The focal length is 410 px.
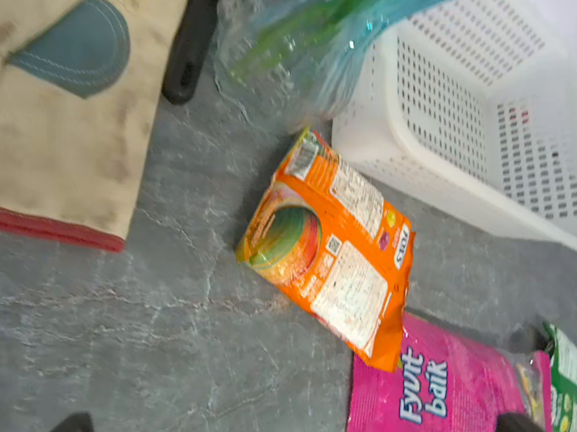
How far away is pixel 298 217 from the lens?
0.303 meters

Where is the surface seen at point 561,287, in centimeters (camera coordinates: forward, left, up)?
(60.7, -40.3, -9.8)

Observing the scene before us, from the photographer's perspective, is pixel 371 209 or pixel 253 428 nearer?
pixel 253 428

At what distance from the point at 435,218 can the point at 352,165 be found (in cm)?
13.9

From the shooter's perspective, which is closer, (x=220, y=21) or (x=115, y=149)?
(x=115, y=149)

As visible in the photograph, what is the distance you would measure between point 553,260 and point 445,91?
11.80 inches

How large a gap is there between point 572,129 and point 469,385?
0.319 metres

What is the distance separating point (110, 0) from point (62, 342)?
201 millimetres

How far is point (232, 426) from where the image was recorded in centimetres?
26.9

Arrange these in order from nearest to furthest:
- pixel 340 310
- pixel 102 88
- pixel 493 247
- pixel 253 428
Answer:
pixel 102 88
pixel 253 428
pixel 340 310
pixel 493 247

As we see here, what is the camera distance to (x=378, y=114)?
11.46 inches

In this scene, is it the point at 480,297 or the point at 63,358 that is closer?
the point at 63,358

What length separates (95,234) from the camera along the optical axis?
233 mm

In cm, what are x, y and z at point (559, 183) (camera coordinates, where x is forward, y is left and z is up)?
(47.4, -31.4, 3.6)

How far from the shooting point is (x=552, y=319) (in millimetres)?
568

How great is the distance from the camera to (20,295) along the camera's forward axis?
0.710 feet

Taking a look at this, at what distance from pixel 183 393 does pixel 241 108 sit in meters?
0.194

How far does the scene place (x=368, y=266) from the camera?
0.336m

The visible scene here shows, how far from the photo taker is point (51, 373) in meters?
0.218

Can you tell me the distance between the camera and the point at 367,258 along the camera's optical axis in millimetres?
338

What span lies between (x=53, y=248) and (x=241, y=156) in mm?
143

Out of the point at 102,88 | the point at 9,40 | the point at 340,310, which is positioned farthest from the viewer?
the point at 340,310

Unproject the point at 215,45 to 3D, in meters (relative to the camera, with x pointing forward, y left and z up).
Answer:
(0.314, 0.057, 0.125)
